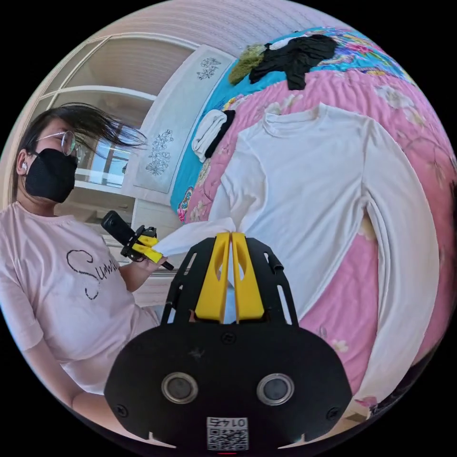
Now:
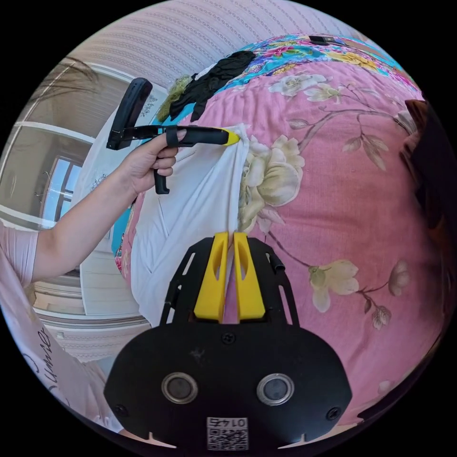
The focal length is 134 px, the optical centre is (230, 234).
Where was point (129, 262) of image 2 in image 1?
[204, 213]
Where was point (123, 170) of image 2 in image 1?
moved
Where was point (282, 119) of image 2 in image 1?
[390, 124]
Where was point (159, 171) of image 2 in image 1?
moved
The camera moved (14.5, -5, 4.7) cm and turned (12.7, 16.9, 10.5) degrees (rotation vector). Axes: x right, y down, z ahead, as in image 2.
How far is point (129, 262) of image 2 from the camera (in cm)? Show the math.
In image 1: (204, 213)
Lens distortion: too large to triangulate
Estimated depth ≈ 45.5 cm
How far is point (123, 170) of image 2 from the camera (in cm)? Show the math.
In image 1: it moved, so can't triangulate
Estimated depth ≈ 14.1 cm
